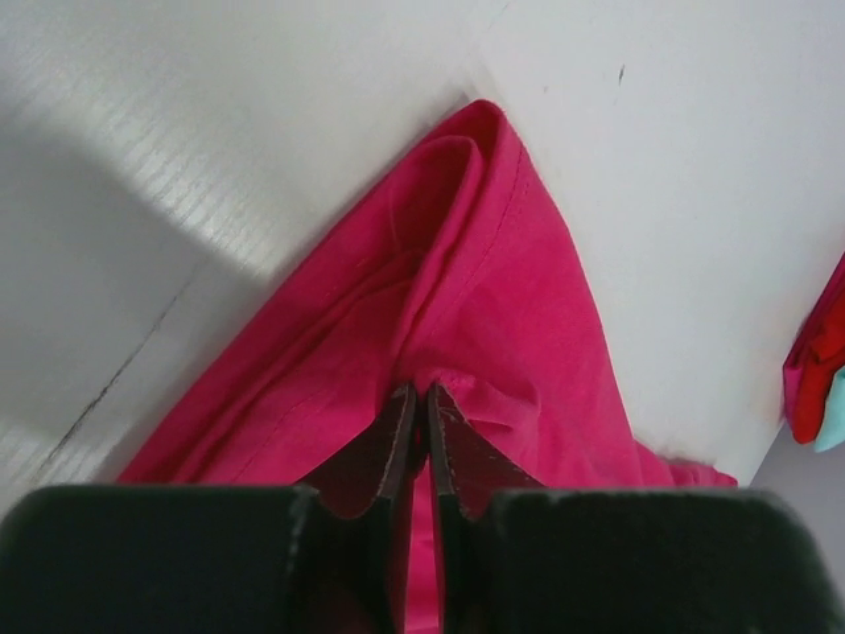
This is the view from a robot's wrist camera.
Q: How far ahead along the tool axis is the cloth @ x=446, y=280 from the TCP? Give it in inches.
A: 1 in
